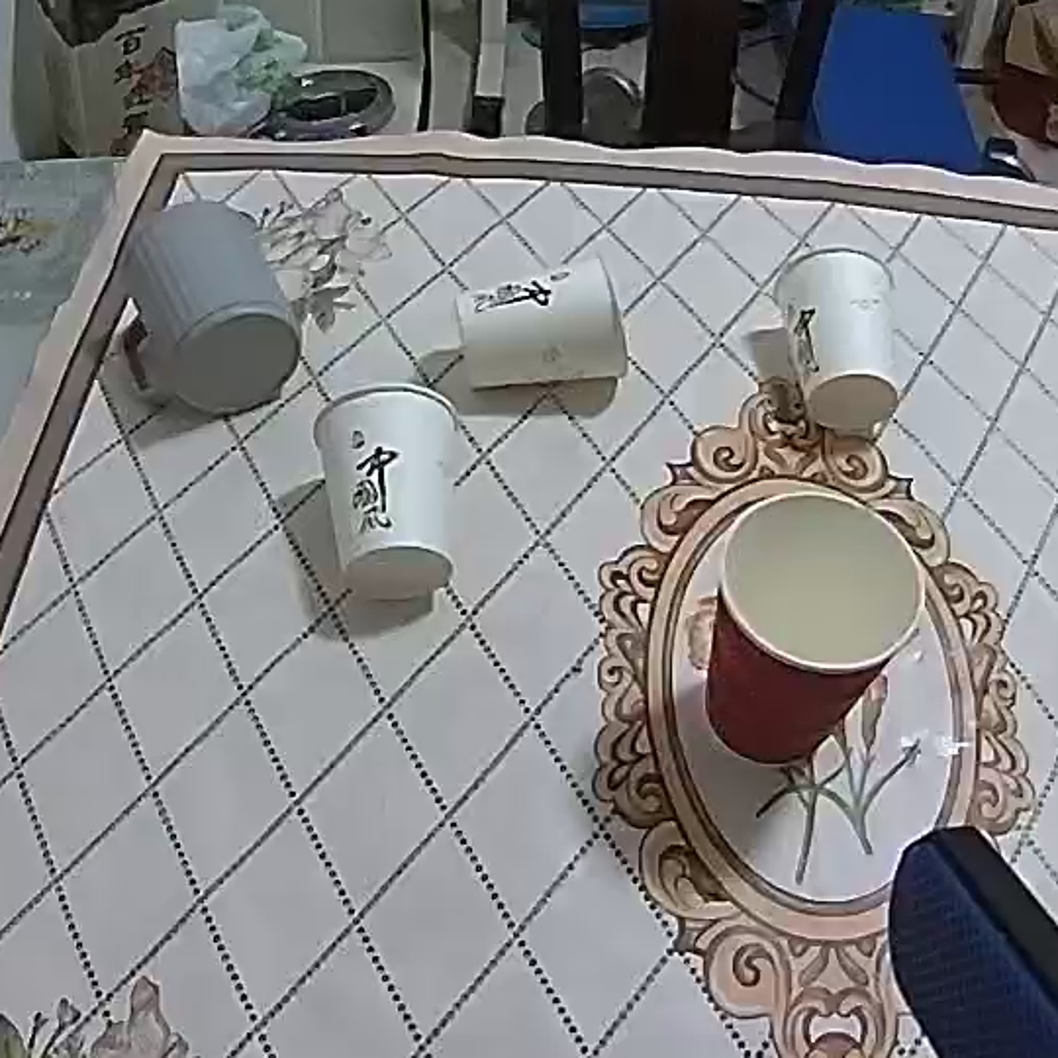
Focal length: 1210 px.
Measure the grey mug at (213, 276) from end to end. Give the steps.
True size ≈ 12.6 cm
Edge pixels: (213, 200), (213, 416)
Apparent size = 416 − 200 = 216 px
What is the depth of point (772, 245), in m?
0.765
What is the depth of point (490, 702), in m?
0.553
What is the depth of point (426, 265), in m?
0.761
